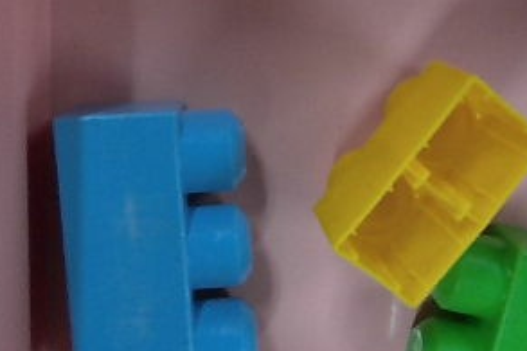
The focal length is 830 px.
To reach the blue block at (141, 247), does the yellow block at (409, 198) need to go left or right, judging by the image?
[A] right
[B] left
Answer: B
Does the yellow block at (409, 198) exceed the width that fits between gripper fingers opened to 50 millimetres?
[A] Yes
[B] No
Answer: A
